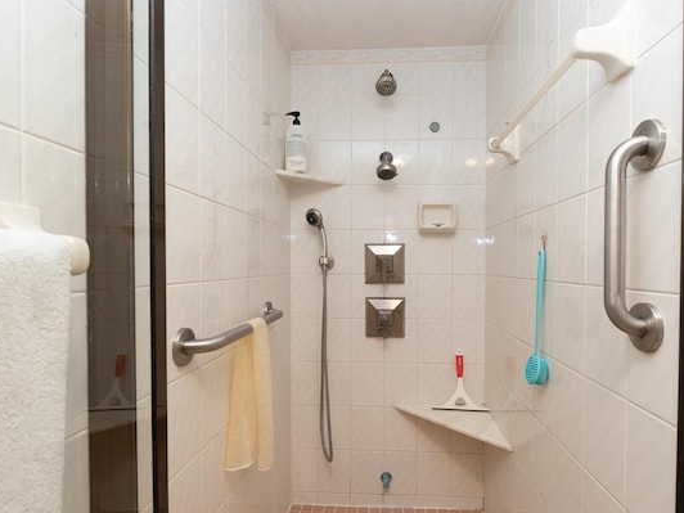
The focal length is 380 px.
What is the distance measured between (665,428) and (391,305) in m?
1.30

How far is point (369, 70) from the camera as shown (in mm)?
1928

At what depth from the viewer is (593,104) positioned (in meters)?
0.84

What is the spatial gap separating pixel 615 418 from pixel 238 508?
110 centimetres

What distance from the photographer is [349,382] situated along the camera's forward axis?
1.87 m

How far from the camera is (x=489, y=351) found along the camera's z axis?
5.68 ft

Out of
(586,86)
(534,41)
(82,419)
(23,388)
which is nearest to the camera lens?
(23,388)

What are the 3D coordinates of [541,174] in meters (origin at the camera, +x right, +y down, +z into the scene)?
(0.61, -0.25, 1.13)

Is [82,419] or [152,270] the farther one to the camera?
[152,270]

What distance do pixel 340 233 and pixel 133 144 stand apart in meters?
1.28

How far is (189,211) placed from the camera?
929mm

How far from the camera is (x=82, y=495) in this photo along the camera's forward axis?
21.3 inches

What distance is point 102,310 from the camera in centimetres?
60

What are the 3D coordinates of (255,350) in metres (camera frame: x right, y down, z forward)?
(-0.25, 0.28, 1.13)

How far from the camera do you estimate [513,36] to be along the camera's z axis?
56.5 inches

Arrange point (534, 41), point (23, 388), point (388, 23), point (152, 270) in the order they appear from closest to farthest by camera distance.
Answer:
point (23, 388)
point (152, 270)
point (534, 41)
point (388, 23)

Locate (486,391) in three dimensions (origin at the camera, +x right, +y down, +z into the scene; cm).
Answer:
(69, 65, 176)

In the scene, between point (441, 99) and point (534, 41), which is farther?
point (441, 99)

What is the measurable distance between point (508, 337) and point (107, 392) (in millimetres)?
1325

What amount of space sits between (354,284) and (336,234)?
264 millimetres

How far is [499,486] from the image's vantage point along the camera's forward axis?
151 cm

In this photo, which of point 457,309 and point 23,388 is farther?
point 457,309

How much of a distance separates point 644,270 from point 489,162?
4.01 ft
